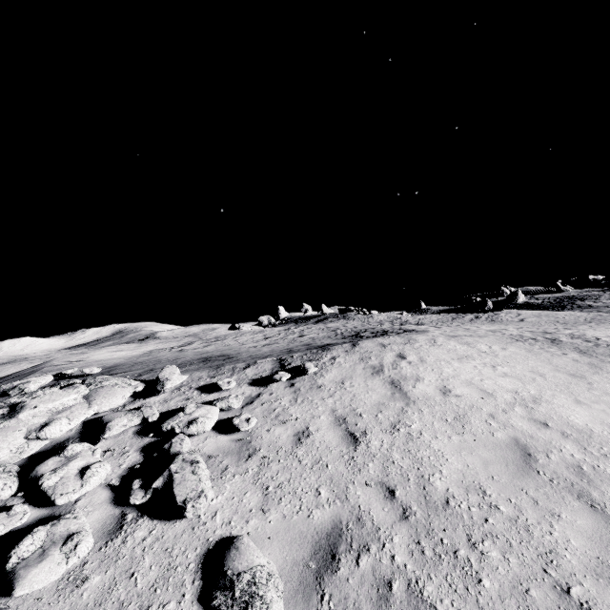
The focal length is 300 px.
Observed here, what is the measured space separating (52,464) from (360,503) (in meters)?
5.33

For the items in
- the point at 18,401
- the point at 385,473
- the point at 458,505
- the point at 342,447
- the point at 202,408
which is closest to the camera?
the point at 458,505

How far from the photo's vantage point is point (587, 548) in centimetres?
386

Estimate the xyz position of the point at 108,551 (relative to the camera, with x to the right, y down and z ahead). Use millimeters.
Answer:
(-2652, 3320, 4109)

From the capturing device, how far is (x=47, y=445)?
6332 millimetres

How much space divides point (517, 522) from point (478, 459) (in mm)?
1282

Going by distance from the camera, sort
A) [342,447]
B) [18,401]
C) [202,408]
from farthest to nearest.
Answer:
[18,401], [202,408], [342,447]

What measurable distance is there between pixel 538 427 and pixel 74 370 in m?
16.7

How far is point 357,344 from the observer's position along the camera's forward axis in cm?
1186

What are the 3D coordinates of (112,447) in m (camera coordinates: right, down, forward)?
(-3.91, 2.90, 6.21)

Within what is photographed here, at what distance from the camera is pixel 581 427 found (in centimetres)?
638

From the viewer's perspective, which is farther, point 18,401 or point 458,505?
point 18,401

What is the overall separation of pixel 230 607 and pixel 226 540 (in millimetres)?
886

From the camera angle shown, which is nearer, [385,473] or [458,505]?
[458,505]

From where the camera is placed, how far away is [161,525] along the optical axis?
4.45 metres

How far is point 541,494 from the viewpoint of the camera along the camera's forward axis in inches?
185

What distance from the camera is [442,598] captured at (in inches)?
134

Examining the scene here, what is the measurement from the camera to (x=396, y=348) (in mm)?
11328

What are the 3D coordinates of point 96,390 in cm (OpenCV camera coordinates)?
(-531, 218, 778)

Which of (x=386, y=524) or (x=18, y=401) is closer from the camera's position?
(x=386, y=524)

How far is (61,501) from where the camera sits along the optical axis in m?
4.71

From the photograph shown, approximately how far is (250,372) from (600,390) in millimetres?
9939

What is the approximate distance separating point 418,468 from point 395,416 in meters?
1.61
